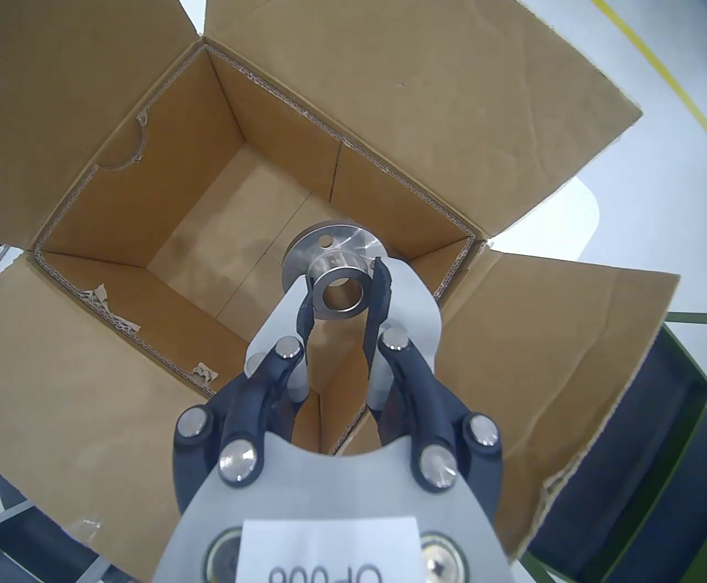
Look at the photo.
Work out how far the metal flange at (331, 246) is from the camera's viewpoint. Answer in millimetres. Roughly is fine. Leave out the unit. 130
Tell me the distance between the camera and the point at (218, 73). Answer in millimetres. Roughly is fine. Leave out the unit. 234
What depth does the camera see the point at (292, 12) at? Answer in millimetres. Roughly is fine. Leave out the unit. 161
